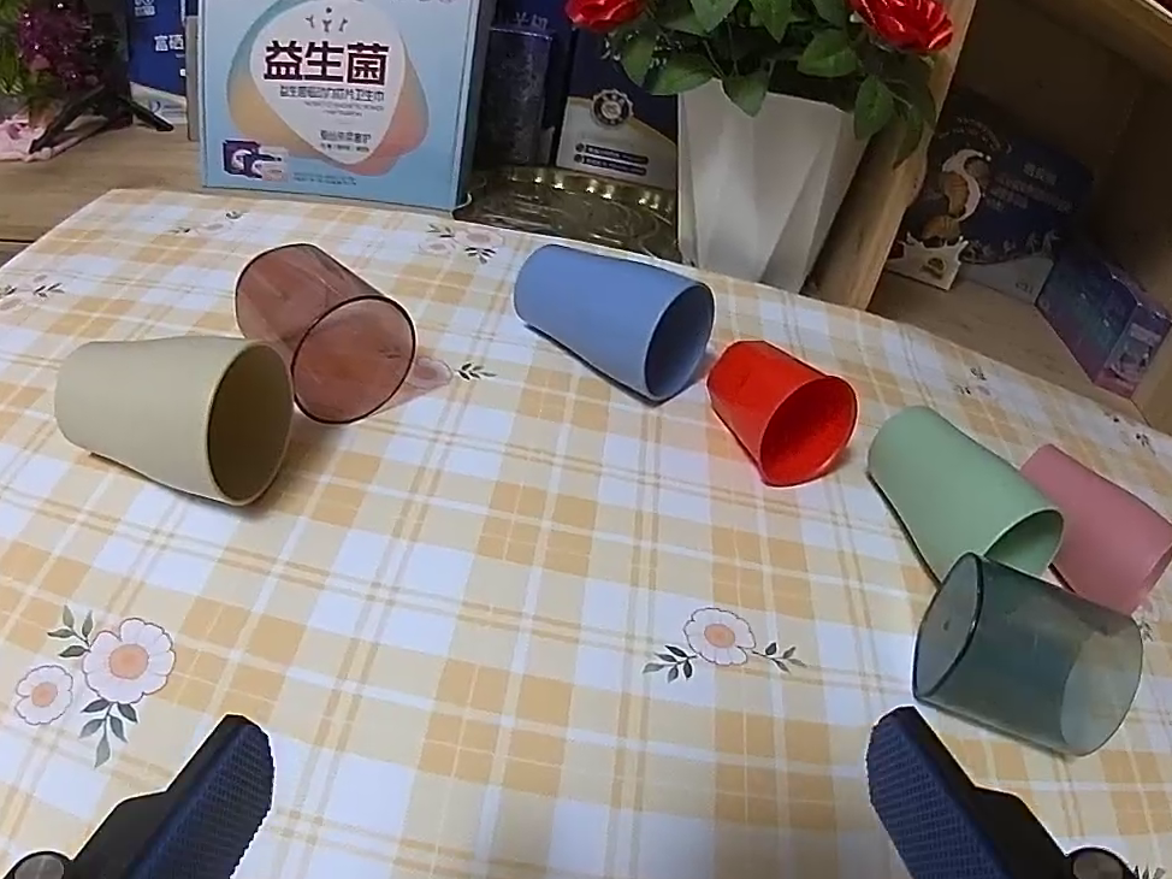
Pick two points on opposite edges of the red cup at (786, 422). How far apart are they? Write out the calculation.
Physical size ≈ 8.3 cm
Endpoints: (708, 384), (843, 451)
Apparent size = √((843 - 708)² + (451 - 384)²) = 151 px
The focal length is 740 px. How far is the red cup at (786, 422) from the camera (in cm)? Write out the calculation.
Distance = focal length × physical size / apparent size = 740 × 8.3 / 151 = 40.7 cm
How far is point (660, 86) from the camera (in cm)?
46.5
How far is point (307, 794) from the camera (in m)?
0.22
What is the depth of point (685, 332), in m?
0.42
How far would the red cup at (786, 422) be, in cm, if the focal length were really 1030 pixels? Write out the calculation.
Distance = focal length × physical size / apparent size = 1030 × 8.3 / 151 = 56.6 cm
